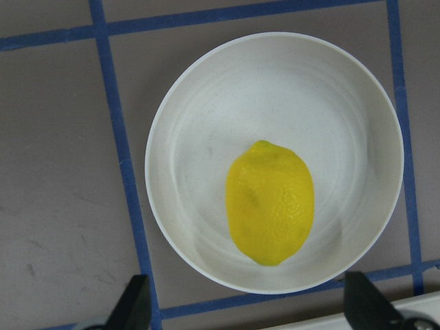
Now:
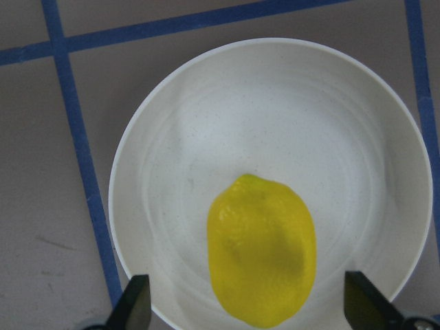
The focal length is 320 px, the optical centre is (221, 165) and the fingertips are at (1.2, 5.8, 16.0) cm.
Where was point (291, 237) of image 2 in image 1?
[297, 188]
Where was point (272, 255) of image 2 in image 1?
[283, 201]
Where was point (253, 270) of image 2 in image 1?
[267, 213]
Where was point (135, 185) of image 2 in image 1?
[164, 151]
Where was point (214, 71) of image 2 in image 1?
[233, 58]
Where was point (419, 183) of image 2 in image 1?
[394, 156]
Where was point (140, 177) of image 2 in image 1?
[168, 145]
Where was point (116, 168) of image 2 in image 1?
[153, 135]
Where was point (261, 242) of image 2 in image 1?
[275, 191]
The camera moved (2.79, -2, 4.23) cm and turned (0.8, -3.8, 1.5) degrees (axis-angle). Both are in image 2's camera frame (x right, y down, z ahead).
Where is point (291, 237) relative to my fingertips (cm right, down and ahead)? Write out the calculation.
Match in image 1: (297, 188)
Lens distortion: small
Without the rotation = (297, 188) rotated by (-0.8, 3.8, -1.5) degrees = (321, 191)
Parallax in y = 191 - 237 = -46 px
Pixels from centre = 191 - 165 = 26 px
Depth = (focal length · move down - pixels from centre · move ahead) / parallax = (320 · (-2) - 26 · 4.23) / (-46) = (-640 - 109.98) / (-46) = -749.98 / (-46) = 16.3 cm
Right of the camera = (x - centre x) · depth / focal length = (291 - 221) · 16.3 / 320 = 3.6 cm
Down from the camera = (y - centre y) · depth / focal length = (237 - 165) · 16.3 / 320 = 3.7 cm
From the fingertips = (right, down, depth) - fingertips = (3.6, 3.7, 16.3) - (1.2, 5.8, 16.0) = (2.4, -2.1, 0.3) cm
Between the fingers? no
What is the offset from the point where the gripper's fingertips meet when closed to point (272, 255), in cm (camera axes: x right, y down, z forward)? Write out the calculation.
Match in image 1: (283, 201)
Lens distortion: small
Without the rotation = (283, 201) rotated by (-0.8, 3.8, -1.5) degrees = (306, 204)
Parallax in y = 204 - 255 = -51 px
Pixels from centre = 204 - 165 = 39 px
Depth = (focal length · move down - pixels from centre · move ahead) / parallax = (320 · (-2) - 39 · 4.23) / (-51) = (-640 - 164.97) / (-51) = -804.97 / (-51) = 15.8 cm
Right of the camera = (x - centre x) · depth / focal length = (272 - 221) · 15.8 / 320 = 2.5 cm
Down from the camera = (y - centre y) · depth / focal length = (255 - 165) · 15.8 / 320 = 4.4 cm
From the fingertips = (right, down, depth) - fingertips = (2.5, 4.4, 15.8) - (1.2, 5.8, 16.0) = (1.3, -1.4, -0.2) cm
Between the fingers? maybe
